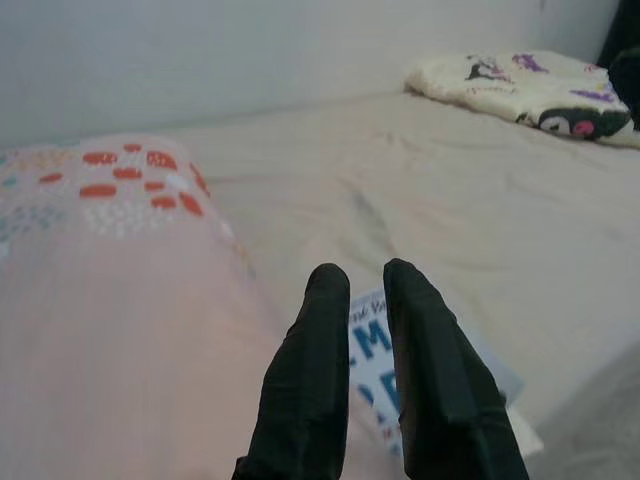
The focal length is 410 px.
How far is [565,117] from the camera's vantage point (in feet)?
2.897

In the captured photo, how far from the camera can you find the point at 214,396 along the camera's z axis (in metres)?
0.211

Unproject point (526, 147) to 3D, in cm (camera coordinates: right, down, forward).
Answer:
(42.3, -19.3, 84.9)

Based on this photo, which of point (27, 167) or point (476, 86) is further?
point (476, 86)

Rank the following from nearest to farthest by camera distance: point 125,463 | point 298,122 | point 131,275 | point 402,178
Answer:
1. point 125,463
2. point 131,275
3. point 402,178
4. point 298,122

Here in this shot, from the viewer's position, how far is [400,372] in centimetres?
7.9

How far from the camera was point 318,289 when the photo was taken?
9.0 centimetres

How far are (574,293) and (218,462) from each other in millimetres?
453

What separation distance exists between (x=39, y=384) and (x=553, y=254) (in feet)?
1.843

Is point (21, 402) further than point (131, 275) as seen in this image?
No

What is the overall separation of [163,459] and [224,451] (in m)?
0.026

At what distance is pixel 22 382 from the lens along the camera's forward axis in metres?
0.202

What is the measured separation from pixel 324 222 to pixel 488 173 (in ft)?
1.170

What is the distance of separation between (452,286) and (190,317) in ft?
1.065

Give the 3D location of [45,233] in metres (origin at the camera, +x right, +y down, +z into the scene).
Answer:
(-0.207, -0.005, 0.303)

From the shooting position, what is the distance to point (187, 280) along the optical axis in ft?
0.921

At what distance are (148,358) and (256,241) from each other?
32.6 cm

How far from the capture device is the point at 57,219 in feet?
1.041

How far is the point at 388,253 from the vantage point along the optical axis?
52.7cm

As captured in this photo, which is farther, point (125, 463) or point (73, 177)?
point (73, 177)

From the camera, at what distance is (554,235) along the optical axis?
580 millimetres

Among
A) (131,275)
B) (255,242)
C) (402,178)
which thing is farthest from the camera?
(402,178)

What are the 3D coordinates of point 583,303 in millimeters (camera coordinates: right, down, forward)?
(297, 72, 465)
